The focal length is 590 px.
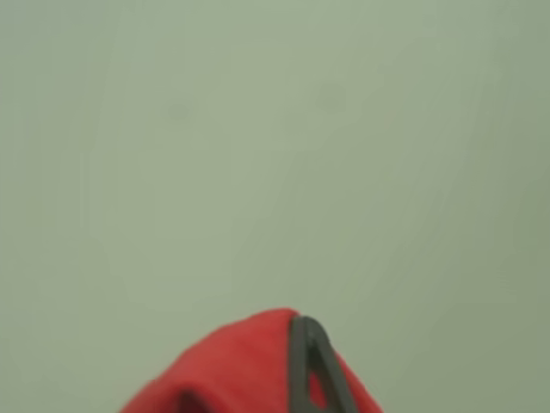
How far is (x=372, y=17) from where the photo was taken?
0.609 m

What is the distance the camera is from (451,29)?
650 mm

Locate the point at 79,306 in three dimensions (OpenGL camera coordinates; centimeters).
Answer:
(-17.3, -8.8, -52.2)

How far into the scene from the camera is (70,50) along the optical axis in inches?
19.73

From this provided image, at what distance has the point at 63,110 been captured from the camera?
504 mm

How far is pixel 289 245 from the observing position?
60.1 centimetres

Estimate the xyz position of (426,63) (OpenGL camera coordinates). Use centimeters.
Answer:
(15.9, 14.7, -64.3)

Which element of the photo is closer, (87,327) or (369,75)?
(87,327)

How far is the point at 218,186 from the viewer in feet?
1.851

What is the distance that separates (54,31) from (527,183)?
541 mm

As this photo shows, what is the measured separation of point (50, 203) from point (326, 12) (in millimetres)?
306

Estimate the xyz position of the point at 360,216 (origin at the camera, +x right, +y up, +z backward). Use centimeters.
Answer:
(9.2, -1.1, -63.2)

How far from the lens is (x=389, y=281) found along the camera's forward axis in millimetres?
658

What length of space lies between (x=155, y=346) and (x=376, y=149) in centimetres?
30.3

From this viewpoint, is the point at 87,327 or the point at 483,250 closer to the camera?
the point at 87,327

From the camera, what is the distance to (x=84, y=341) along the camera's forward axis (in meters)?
0.528

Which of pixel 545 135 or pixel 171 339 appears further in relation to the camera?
pixel 545 135

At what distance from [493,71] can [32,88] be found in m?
0.476

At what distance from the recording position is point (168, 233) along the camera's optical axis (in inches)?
21.60

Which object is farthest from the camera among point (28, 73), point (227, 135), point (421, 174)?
point (421, 174)

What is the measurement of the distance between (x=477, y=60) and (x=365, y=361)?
355 millimetres

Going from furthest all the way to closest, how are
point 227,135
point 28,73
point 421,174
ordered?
point 421,174, point 227,135, point 28,73

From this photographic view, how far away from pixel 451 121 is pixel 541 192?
0.168 metres
